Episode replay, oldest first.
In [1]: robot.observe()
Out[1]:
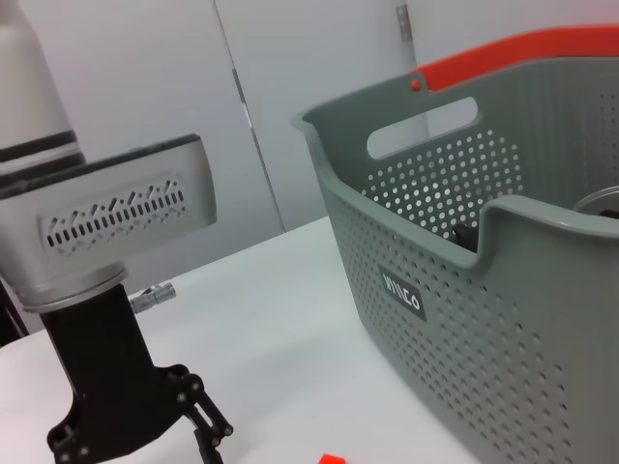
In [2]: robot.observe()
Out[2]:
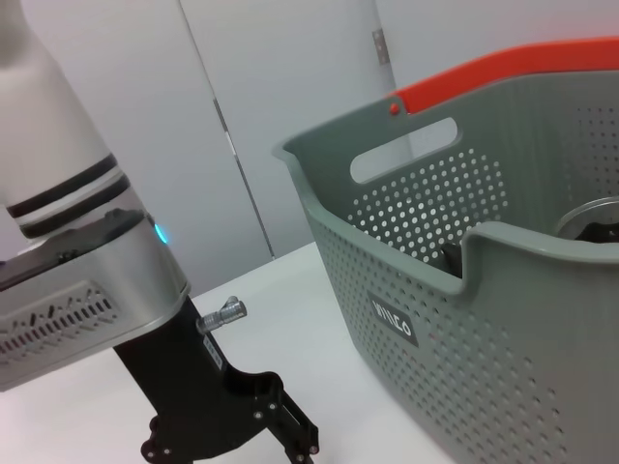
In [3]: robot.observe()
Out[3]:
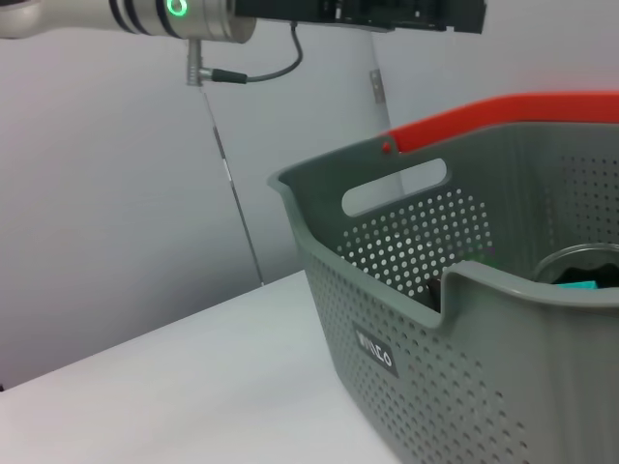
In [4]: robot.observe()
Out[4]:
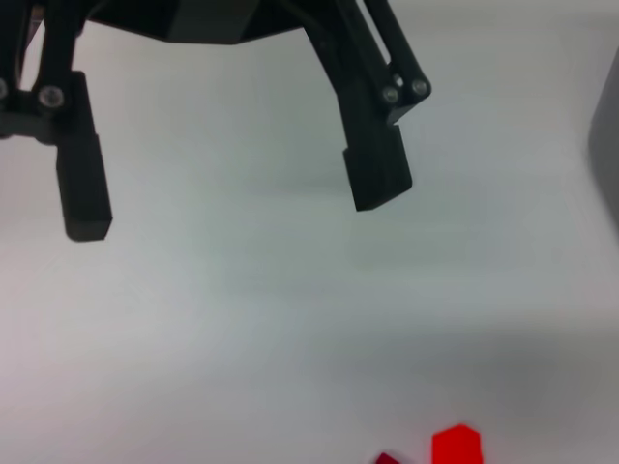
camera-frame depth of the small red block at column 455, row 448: 22 cm
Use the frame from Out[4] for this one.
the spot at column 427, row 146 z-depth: 35 cm
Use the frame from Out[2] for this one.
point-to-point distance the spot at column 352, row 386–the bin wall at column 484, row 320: 25 cm
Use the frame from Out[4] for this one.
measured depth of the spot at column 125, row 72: 41 cm
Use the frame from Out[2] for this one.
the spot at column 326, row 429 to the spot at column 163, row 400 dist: 17 cm
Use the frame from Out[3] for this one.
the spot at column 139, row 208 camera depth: 79 cm
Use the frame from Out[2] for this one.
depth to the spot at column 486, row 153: 54 cm
